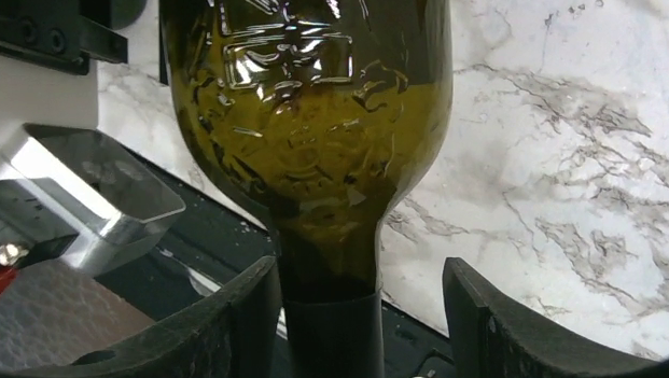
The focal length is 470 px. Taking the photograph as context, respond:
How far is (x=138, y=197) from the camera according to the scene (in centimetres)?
15.1

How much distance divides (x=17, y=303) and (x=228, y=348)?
1.592 feet

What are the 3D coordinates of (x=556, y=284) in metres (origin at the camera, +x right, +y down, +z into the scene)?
(0.168, 0.072, 0.335)

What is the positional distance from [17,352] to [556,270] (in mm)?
510

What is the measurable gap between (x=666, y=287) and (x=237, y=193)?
1.088 ft

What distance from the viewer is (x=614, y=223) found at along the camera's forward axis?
12.68 inches

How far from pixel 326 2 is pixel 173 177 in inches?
13.84

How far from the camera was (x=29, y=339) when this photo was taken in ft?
1.570

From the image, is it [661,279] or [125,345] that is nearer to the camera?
[125,345]

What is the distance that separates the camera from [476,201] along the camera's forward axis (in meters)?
0.352

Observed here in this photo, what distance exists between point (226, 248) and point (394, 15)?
33.5 cm

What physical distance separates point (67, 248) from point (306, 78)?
0.079 metres

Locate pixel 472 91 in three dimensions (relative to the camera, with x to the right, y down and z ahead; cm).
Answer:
(10.5, -7.5, 35.0)

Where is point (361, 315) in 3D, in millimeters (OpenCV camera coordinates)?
(8, 36, 132)

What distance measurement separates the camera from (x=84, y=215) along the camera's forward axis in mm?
130

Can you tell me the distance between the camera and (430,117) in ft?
0.402

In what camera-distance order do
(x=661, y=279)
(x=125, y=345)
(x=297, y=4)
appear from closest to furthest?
(x=125, y=345) → (x=297, y=4) → (x=661, y=279)

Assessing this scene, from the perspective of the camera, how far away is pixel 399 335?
0.373 metres

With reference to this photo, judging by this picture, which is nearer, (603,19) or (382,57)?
(382,57)

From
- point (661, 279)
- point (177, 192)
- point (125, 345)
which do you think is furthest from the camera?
point (177, 192)

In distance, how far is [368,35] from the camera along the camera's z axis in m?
0.111

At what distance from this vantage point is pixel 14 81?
0.132 meters

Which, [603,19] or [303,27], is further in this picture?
[603,19]
